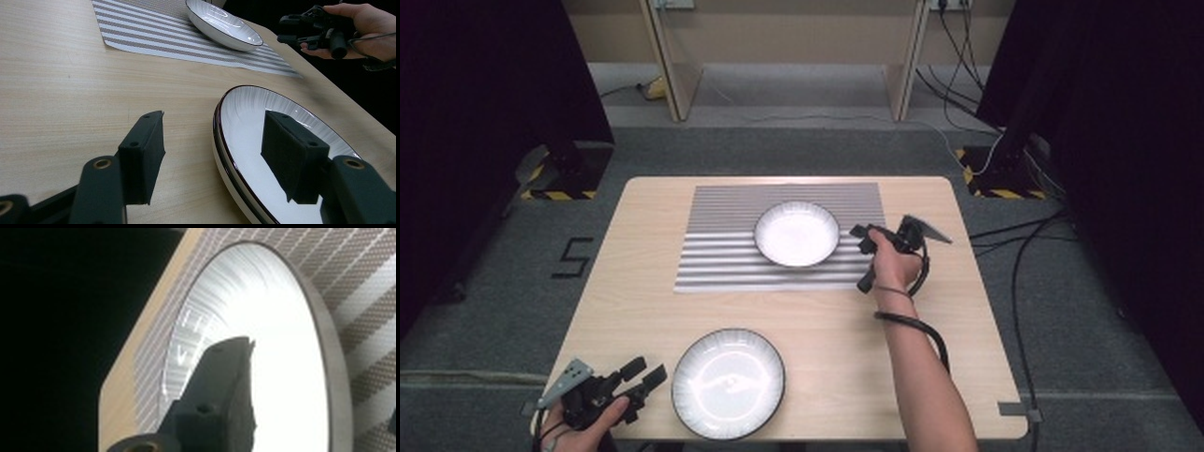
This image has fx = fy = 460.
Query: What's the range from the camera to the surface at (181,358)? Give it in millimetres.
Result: about 305 mm
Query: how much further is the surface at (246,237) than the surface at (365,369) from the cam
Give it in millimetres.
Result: about 117 mm
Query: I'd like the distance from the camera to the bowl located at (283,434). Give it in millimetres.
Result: about 205 mm
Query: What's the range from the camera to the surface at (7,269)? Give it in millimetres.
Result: about 1399 mm
